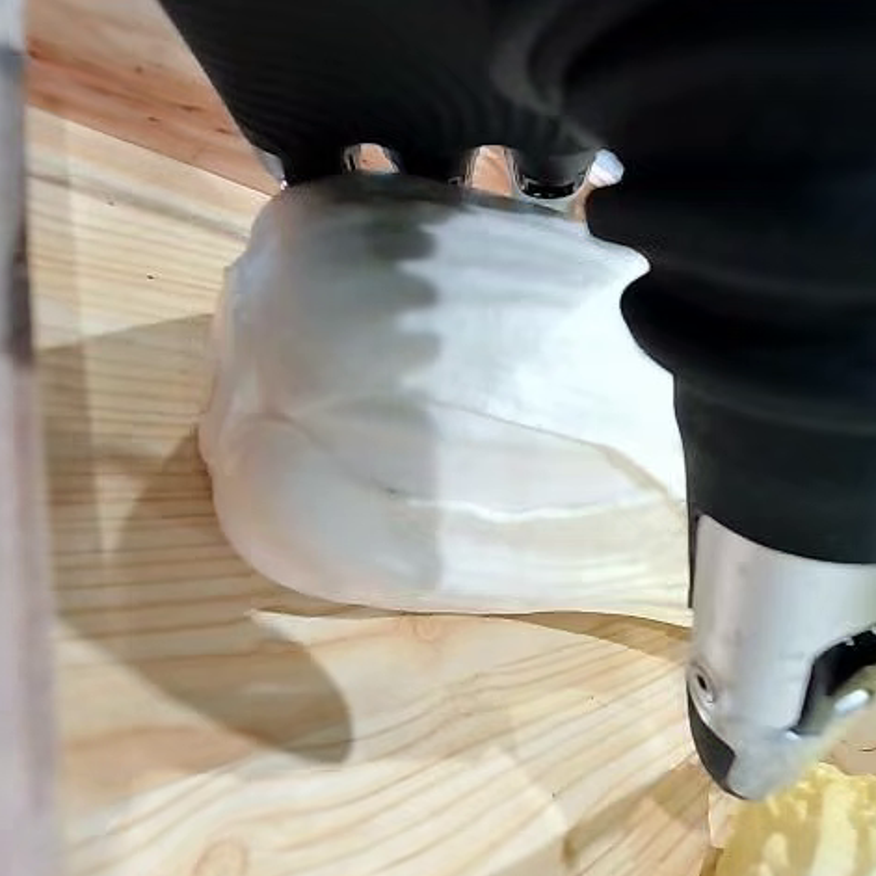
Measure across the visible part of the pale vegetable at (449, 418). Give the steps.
Real size ≈ 9.5 cm
Endpoints: (440, 609), (460, 193)
Size in the image = √((460 - 440)² + (609 - 193)²) = 416 px
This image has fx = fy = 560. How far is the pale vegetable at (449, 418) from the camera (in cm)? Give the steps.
Depth = focal length · real size / size in the image = 560 · 9.5 / 416 = 12.8 cm
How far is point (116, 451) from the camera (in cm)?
15.6
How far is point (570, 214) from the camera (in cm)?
13.4
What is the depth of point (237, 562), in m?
0.16
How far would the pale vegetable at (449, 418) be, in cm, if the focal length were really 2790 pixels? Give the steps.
Depth = focal length · real size / size in the image = 2790 · 9.5 / 416 = 63.7 cm
